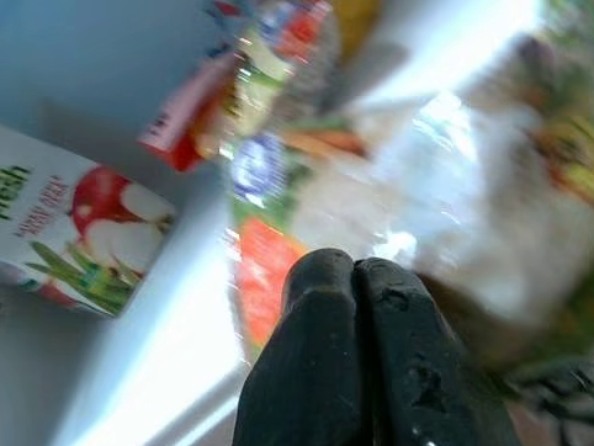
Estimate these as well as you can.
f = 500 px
- How far away does the point at x=181, y=126 sit from the point where this was shot?
- 22.3 cm
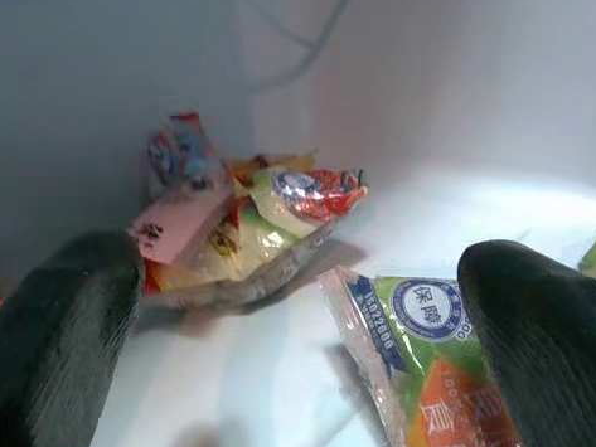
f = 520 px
- How far away does the point at x=314, y=54 sit from the point where this was shot?
- 34.4 cm
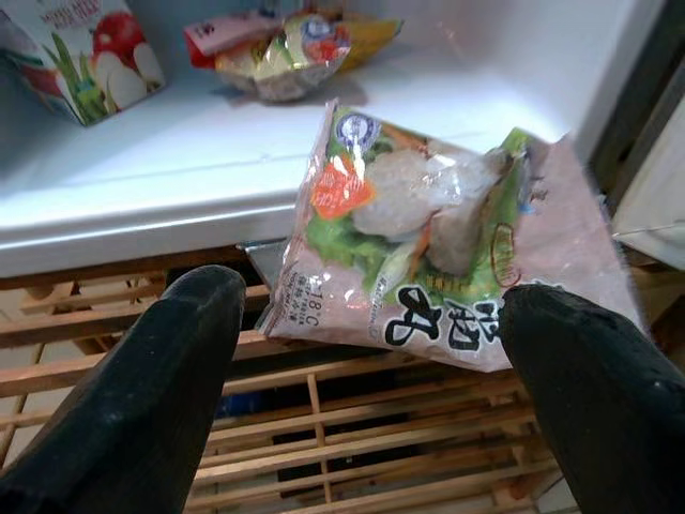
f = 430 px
- How far away does the point at x=632, y=122 sit from the point where this was shot?
- 21.6 cm
